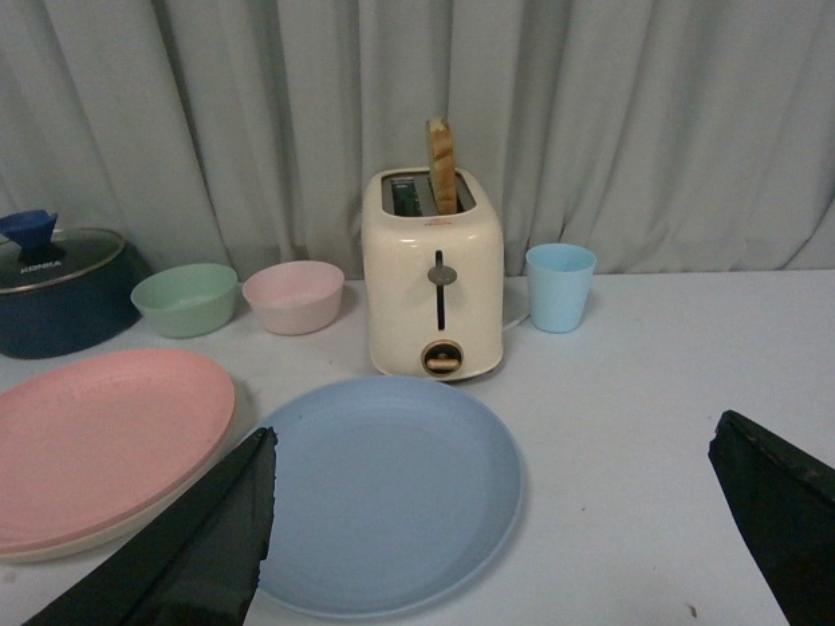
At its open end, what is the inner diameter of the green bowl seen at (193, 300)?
about 4.3 in
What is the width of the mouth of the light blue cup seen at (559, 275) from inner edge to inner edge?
about 3.2 in
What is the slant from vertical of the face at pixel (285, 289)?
about 31 deg
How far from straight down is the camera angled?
about 59 deg
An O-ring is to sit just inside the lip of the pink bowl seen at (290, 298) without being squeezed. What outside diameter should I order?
about 4.2 in
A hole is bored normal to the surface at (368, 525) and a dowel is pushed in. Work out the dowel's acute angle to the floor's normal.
about 0 deg
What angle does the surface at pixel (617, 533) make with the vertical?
about 90 deg
